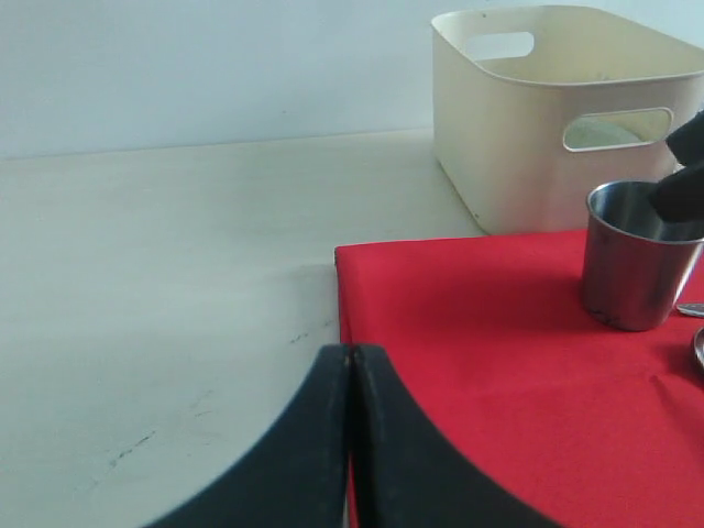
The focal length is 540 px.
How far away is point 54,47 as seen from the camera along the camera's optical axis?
1.954ft

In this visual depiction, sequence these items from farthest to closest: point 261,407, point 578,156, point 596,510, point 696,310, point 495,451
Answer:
point 578,156
point 696,310
point 261,407
point 495,451
point 596,510

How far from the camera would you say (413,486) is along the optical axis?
0.067 meters

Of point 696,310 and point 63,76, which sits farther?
point 63,76

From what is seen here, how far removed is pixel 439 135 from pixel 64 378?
419 millimetres

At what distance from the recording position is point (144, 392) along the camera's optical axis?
0.355 meters

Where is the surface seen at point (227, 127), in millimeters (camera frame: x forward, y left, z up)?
(675, 153, 140)

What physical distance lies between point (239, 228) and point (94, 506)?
27.6 cm

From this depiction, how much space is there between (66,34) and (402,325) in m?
0.490

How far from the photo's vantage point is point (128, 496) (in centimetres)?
29.6

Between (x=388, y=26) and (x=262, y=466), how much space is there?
63.5cm

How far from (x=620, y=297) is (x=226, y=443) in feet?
0.886

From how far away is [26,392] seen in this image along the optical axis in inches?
14.10

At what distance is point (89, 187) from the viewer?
0.593 metres

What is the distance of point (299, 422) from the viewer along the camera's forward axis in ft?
0.271

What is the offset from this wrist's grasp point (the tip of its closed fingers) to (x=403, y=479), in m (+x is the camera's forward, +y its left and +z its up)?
(-0.051, -0.005, 0.002)

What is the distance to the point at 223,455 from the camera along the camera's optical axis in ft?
1.034

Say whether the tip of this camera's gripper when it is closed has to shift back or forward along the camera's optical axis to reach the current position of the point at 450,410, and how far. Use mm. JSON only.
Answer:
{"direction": "forward", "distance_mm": 203}

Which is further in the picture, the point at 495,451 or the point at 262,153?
the point at 262,153

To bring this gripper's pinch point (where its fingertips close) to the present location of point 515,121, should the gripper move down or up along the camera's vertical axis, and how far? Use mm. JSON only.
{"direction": "up", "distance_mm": 124}

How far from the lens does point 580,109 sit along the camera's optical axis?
0.409m

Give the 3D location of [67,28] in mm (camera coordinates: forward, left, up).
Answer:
(587, 303, 227)

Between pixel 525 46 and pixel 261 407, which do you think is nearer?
pixel 261 407

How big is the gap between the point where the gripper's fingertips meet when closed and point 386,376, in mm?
22

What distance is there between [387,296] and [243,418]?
13.6 centimetres

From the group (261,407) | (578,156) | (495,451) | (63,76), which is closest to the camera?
(495,451)

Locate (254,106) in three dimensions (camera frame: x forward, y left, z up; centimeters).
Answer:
(66.6, 11.7, 16.4)
